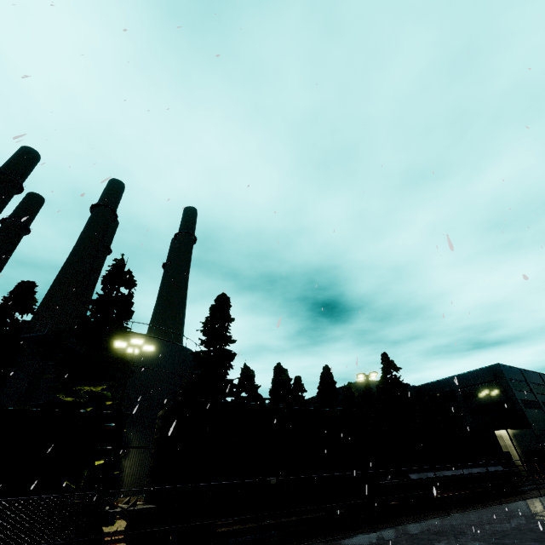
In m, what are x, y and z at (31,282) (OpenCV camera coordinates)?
(-24.14, 0.98, 27.34)

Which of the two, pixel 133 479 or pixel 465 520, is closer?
pixel 465 520

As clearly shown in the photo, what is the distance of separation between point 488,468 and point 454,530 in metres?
12.0

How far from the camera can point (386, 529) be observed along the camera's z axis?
41.2ft

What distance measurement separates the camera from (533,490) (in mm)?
20516

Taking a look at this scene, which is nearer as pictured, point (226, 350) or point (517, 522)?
point (517, 522)

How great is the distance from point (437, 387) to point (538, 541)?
53.6m

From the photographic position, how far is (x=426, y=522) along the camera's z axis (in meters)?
12.5

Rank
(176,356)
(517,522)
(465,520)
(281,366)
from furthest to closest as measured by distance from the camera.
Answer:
(281,366), (176,356), (465,520), (517,522)

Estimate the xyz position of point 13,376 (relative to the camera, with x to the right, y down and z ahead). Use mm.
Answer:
(-22347, 8990, 23484)

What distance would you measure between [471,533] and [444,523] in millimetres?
2366

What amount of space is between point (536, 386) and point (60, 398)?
7170 centimetres

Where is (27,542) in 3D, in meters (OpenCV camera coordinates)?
(-7.04, 7.77, 7.83)

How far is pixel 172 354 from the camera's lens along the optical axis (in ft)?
91.1

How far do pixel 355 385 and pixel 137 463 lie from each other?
135ft

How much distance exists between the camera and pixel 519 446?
122 ft

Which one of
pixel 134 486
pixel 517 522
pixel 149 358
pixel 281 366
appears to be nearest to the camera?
pixel 517 522

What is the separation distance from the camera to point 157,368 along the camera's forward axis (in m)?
26.0

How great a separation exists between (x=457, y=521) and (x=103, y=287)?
27.8 m

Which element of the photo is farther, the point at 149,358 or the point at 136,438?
the point at 149,358

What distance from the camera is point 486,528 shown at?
35.5 feet

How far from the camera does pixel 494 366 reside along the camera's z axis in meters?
47.1

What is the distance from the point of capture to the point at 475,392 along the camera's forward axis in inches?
1918
